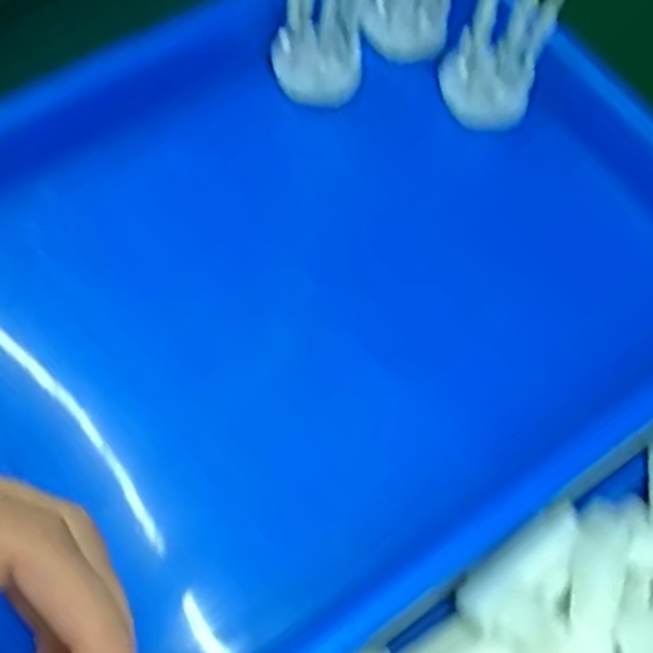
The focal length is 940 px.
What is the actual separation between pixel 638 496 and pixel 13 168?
0.29m

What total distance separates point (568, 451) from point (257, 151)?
0.20 metres

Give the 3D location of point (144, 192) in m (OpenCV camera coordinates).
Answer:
(-0.079, -0.058, 0.412)

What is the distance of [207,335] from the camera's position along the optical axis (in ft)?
1.43

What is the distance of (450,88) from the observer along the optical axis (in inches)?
16.86

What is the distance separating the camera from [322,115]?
0.43m

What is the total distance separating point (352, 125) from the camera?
0.44 meters

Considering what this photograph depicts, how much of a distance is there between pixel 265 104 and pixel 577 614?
252 mm

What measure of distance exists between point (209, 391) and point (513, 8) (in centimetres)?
21.2

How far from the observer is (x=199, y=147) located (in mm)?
417

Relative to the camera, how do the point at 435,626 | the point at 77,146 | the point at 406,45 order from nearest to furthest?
the point at 435,626 < the point at 77,146 < the point at 406,45

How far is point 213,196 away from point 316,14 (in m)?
0.09

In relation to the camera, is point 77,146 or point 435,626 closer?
point 435,626

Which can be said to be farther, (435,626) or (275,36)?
(275,36)

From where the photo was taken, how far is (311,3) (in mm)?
406

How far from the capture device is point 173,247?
0.42m

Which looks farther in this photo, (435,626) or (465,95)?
(465,95)

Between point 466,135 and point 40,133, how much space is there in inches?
7.55

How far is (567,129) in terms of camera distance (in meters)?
0.44

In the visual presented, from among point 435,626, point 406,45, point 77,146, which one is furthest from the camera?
point 406,45

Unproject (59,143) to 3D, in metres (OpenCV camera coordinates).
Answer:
(-0.109, -0.074, 0.387)

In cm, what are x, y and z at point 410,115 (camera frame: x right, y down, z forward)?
(3.9, -9.7, 44.2)

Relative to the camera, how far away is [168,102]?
1.331 feet
